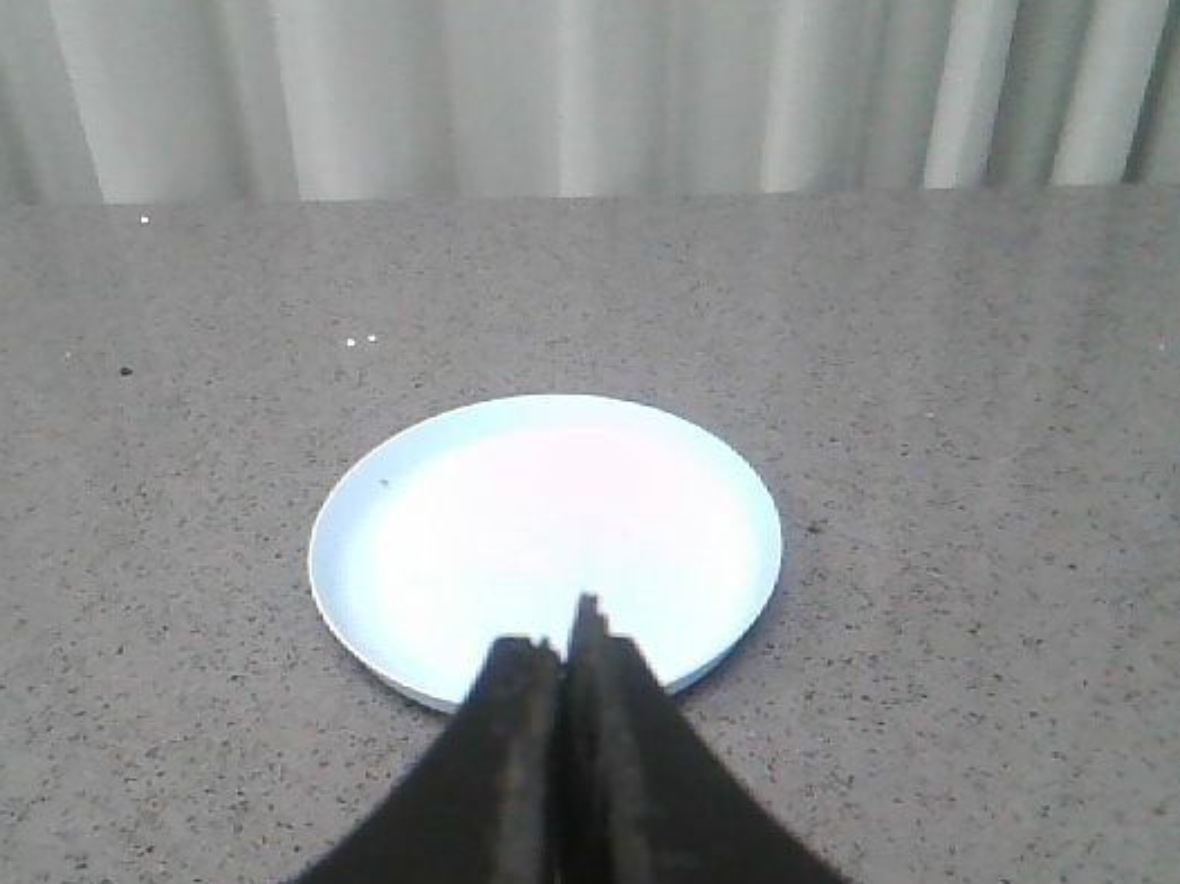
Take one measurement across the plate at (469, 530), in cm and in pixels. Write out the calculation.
True size ≈ 18.2 cm
Edge pixels: (310, 568), (779, 527)
Size in the image = √((779 - 310)² + (568 - 527)²) = 471 px
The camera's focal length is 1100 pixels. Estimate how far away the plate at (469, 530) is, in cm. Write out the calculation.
Depth = focal length × true size / size in the image = 1100 × 18.2 / 471 = 42.5 cm
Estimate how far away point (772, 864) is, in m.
0.075
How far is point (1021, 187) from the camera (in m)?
0.709
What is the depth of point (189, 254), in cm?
67.4
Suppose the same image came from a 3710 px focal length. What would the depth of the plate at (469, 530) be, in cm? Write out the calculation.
Depth = focal length × true size / size in the image = 3710 × 18.2 / 471 = 143.4 cm
